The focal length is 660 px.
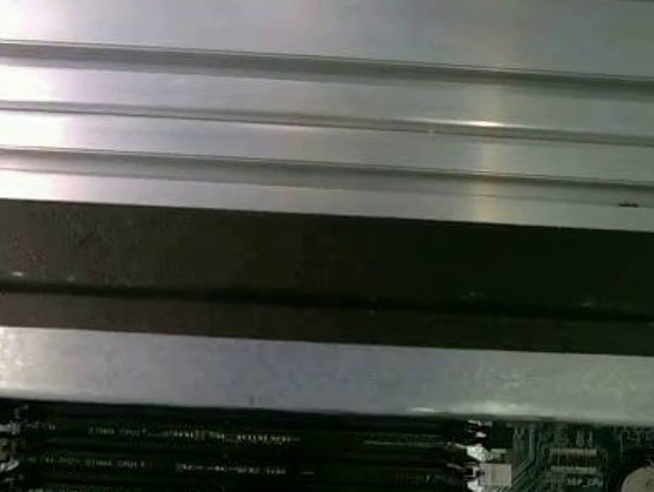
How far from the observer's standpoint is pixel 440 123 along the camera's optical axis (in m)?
0.255

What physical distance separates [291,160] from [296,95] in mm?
24

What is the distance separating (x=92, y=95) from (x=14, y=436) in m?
0.124

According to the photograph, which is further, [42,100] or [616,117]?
[616,117]

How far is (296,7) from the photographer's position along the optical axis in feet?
0.821

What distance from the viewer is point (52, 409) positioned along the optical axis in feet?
0.625

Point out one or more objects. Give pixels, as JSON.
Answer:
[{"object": "case wall", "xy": [248, 371]}]

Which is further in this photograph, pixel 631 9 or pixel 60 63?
pixel 631 9

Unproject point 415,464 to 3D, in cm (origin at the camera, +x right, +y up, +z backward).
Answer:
(2.7, -6.8, -20.5)

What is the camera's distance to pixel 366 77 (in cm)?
25.1

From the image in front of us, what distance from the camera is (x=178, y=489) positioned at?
19.5 cm

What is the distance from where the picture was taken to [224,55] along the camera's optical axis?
0.800 feet

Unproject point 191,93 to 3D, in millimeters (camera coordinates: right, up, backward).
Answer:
(-50, 55, -241)

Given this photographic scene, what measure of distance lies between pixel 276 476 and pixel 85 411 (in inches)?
2.46

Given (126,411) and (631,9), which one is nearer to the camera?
(126,411)

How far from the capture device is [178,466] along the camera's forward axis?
0.644ft

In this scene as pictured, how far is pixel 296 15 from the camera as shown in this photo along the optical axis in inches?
9.83

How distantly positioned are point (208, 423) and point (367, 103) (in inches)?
5.10
